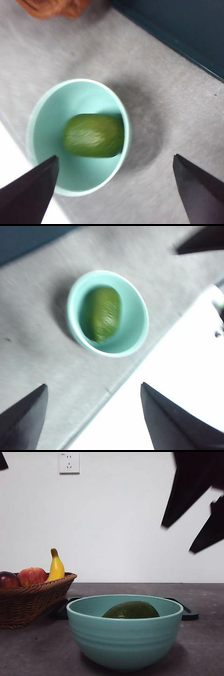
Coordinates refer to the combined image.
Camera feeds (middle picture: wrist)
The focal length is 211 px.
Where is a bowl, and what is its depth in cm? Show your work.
Location: (135, 319)
Opposite edges: (67, 300), (148, 327)
Apparent size = √((148 − 67)² + (327 − 300)²) = 85 px
Actual size ≈ 12.4 cm
Depth = focal length × actual size ÷ apparent size = 211 × 12.4 ÷ 85 = 30.8 cm
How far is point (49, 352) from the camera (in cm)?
29.5
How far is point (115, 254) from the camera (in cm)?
38.4
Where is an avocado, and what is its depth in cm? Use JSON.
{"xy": [103, 313], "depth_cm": 29.2}
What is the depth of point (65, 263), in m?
0.34
